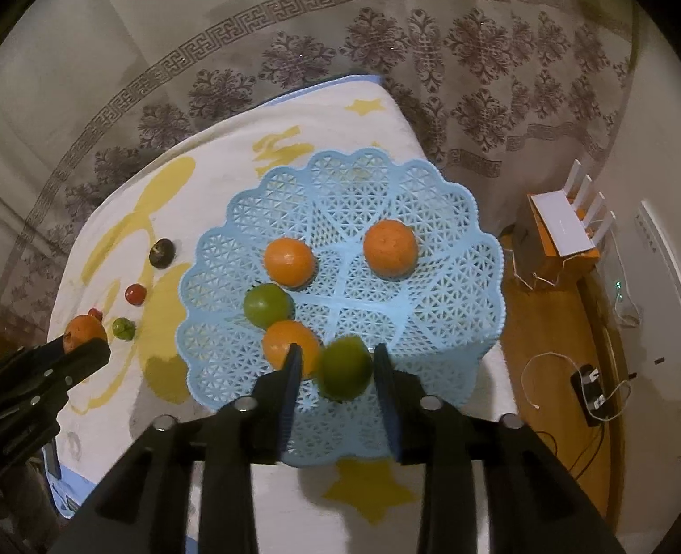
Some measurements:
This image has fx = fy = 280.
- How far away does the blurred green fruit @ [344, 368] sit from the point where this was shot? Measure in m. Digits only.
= 0.109
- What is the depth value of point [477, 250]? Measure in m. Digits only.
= 0.147
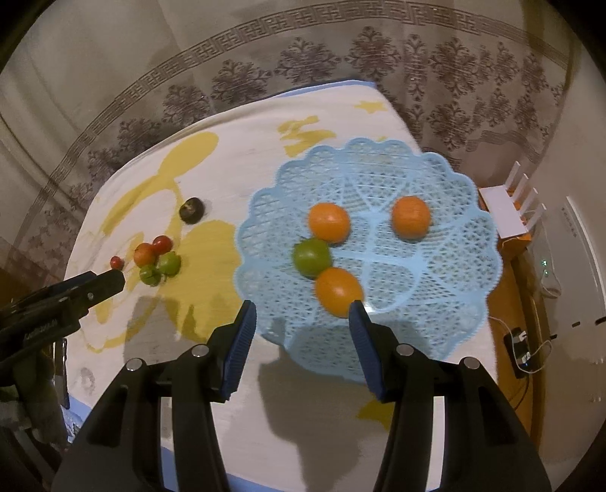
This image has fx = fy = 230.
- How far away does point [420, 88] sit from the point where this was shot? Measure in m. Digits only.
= 0.331
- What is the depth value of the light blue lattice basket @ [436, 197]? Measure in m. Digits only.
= 0.192
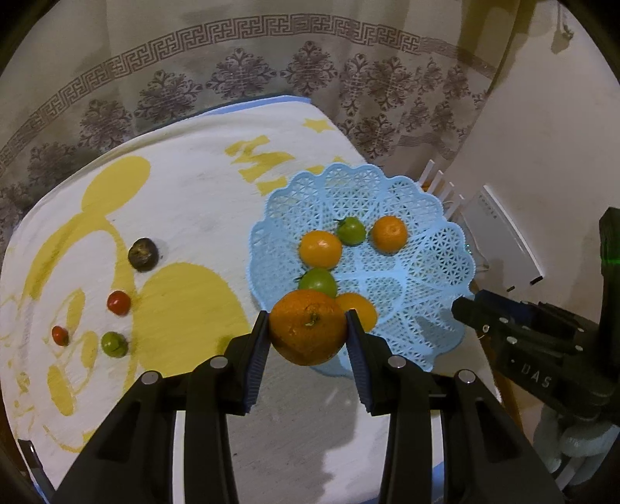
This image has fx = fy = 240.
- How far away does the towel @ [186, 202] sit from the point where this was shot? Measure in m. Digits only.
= 0.269
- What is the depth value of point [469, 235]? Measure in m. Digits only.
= 0.809
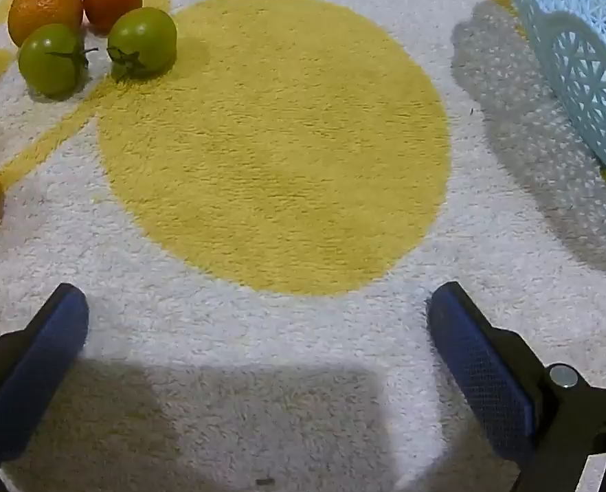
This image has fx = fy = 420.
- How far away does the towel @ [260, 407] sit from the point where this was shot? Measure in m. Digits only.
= 0.102
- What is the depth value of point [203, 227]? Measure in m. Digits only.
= 0.123
